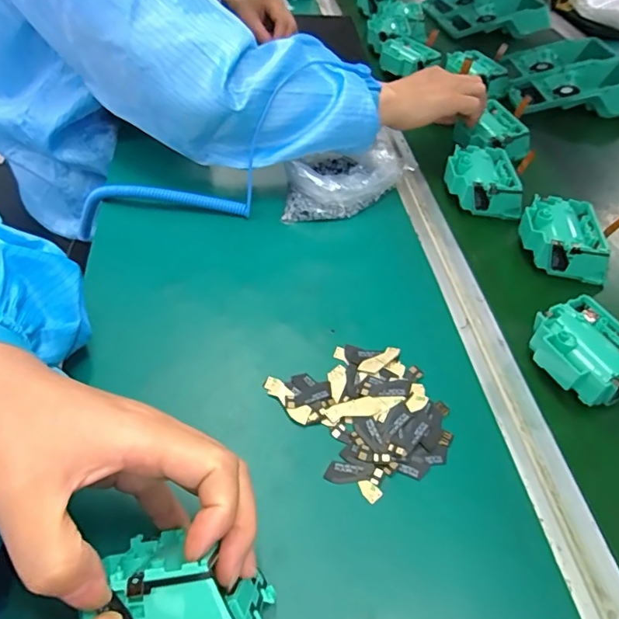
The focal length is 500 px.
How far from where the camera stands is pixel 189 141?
0.451 metres

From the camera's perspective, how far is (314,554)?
28.1cm

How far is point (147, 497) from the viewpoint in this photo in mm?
261

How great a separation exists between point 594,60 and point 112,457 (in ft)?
2.815

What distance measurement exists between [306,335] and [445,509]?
15.7 centimetres

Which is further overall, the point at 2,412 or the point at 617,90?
the point at 617,90

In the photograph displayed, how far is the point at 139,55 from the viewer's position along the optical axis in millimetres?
411

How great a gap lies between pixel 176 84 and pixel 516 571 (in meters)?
0.428

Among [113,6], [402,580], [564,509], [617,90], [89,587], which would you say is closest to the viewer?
[89,587]

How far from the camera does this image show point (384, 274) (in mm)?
447

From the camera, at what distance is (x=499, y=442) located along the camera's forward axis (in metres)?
0.339

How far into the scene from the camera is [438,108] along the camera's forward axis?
1.696 feet

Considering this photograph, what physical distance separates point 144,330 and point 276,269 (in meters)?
0.125

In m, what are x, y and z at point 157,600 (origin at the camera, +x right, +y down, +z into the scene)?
(-0.060, 0.115, 0.196)

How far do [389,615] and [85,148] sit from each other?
54.1cm

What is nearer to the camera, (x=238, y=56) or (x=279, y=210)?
(x=238, y=56)

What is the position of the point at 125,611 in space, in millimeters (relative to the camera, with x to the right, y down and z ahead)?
(-73, 119, 195)

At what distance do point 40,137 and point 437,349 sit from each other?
1.554 feet

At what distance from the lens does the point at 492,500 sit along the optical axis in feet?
1.020

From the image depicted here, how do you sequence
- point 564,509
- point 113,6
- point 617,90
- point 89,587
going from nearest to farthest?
point 89,587, point 564,509, point 113,6, point 617,90

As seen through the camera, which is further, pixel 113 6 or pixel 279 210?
pixel 279 210

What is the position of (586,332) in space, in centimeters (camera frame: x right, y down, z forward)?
(21.0, 1.7, 37.7)

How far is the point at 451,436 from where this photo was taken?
1.107 ft
